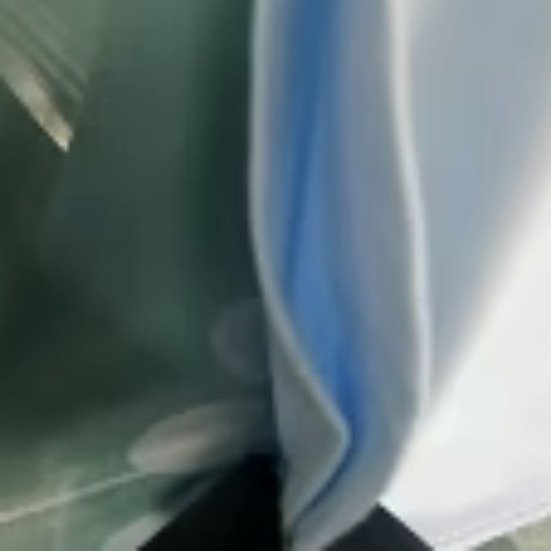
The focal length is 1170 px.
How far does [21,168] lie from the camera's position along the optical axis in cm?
11.3

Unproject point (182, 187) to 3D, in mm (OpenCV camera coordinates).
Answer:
(-10, -9, 128)

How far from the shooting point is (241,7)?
0.117m

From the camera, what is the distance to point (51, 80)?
10.8 cm

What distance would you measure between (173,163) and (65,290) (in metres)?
0.018

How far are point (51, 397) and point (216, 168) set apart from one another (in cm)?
3.4

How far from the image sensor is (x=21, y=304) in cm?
12.4

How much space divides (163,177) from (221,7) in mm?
20

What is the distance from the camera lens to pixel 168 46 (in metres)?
0.114

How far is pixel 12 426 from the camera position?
0.136 meters

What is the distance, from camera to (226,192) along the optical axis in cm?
13.3

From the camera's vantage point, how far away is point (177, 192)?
128 mm

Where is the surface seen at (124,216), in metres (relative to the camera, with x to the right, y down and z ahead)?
(-0.016, -0.006, 0.125)

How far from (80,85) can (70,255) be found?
0.021m

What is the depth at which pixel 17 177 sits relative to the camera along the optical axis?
4.45 inches

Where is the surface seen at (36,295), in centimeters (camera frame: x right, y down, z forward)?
(-2.5, 0.2, 12.5)
